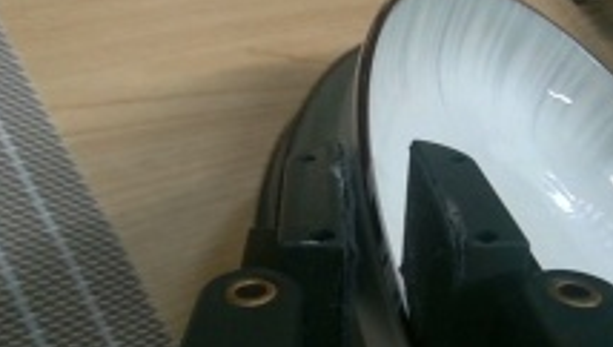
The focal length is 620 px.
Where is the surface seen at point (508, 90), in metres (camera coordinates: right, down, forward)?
(0.068, -0.028, 0.207)

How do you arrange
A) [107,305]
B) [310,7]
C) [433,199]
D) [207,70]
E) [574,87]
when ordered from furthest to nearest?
[310,7], [574,87], [207,70], [107,305], [433,199]

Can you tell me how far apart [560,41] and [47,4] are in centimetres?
16.2

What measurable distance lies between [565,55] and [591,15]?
17.8cm

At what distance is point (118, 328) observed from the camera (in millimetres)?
138

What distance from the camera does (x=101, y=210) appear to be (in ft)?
0.49

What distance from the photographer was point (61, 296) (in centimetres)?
13.5

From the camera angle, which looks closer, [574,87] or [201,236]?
[201,236]

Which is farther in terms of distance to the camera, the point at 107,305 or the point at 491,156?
the point at 491,156

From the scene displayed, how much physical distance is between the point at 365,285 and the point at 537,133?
0.15 metres

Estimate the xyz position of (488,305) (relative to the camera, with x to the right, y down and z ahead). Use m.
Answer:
(0.022, 0.016, 0.076)

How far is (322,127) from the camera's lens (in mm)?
120

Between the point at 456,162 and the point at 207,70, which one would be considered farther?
the point at 207,70

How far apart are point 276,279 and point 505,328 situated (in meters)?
0.03

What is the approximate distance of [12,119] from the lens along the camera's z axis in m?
0.15

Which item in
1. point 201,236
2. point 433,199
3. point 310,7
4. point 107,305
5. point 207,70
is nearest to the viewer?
point 433,199

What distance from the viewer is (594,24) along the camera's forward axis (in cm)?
35.8

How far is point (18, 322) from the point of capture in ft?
0.42

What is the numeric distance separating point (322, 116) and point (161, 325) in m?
0.06

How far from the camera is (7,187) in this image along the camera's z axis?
0.468ft

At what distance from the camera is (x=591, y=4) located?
0.37m

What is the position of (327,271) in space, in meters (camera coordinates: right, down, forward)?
(0.003, 0.012, 0.079)
